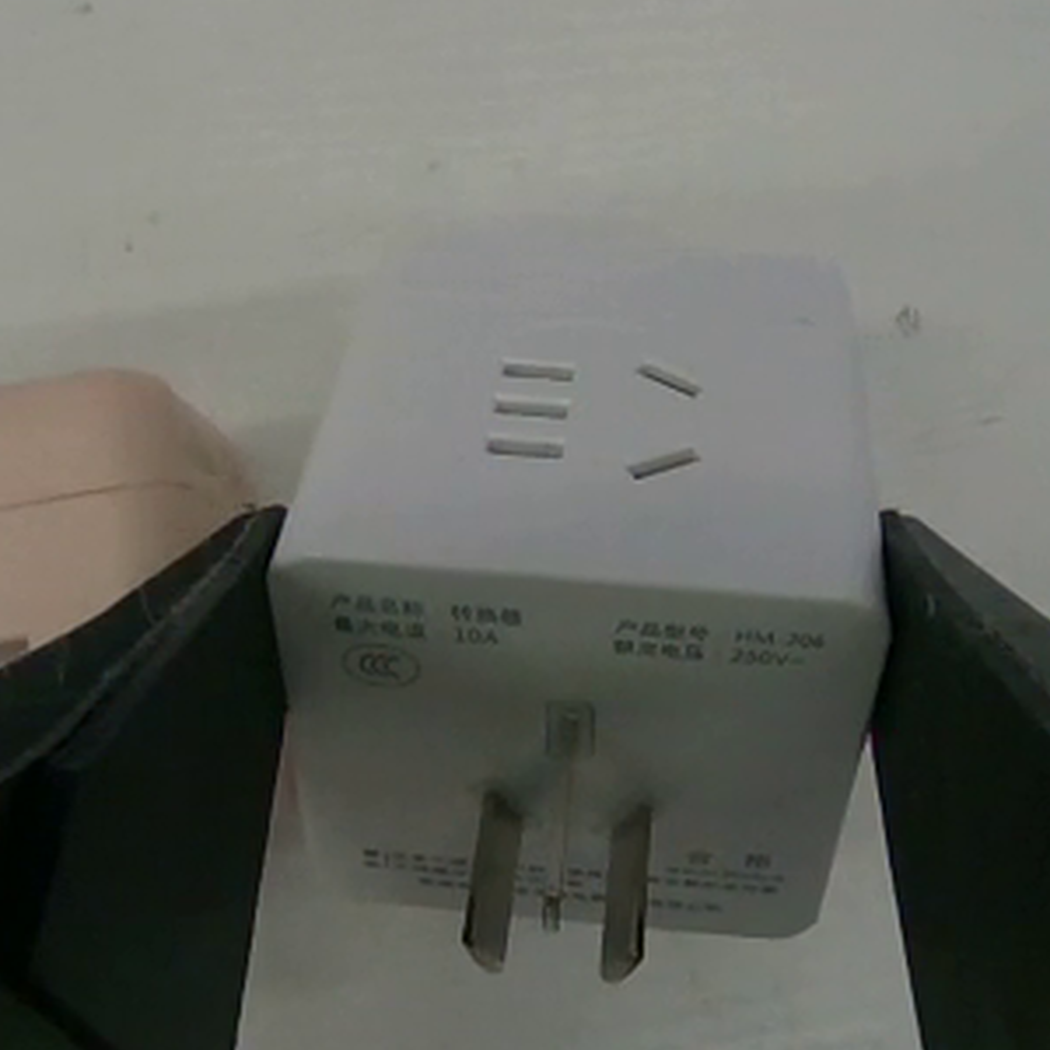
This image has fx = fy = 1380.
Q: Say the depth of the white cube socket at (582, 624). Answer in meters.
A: Estimated at 0.128 meters.
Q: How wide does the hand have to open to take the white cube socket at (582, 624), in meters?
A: Probably around 0.057 meters.
